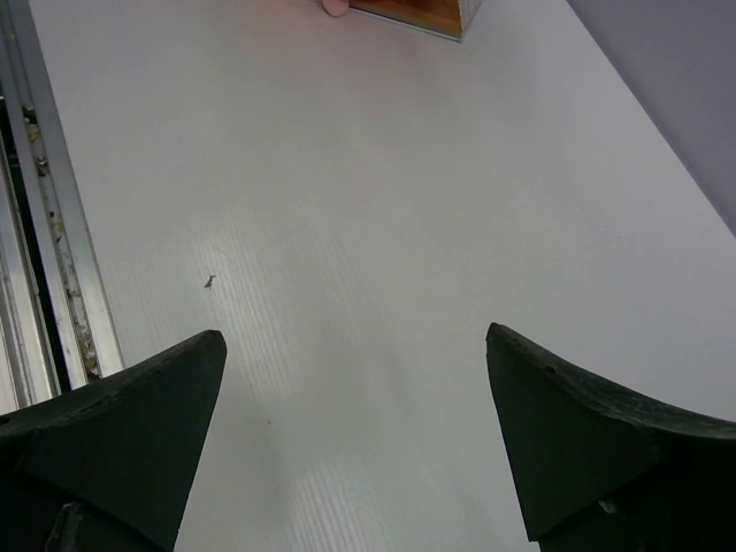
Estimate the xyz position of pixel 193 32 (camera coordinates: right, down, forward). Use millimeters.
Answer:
(-173, -241, 440)

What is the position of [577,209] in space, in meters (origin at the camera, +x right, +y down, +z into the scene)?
(0.230, -0.077, 0.501)

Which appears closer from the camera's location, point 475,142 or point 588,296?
point 588,296

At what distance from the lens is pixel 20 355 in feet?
0.950

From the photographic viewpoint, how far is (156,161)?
37.2 cm

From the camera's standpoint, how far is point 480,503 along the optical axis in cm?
33.7

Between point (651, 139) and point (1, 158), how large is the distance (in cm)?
71.1

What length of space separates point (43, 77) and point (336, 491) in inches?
15.99

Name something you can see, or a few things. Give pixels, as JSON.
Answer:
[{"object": "shelf", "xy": [420, 15]}]

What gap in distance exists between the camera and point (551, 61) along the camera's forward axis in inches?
23.81

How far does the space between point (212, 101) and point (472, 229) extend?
270mm

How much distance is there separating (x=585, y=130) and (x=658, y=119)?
16.0cm

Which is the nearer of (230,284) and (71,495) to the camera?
(71,495)

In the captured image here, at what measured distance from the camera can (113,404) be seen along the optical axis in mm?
86

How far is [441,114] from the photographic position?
496 millimetres

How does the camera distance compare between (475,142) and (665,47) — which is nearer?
(475,142)

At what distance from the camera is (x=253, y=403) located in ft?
1.047

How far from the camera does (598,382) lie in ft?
0.311
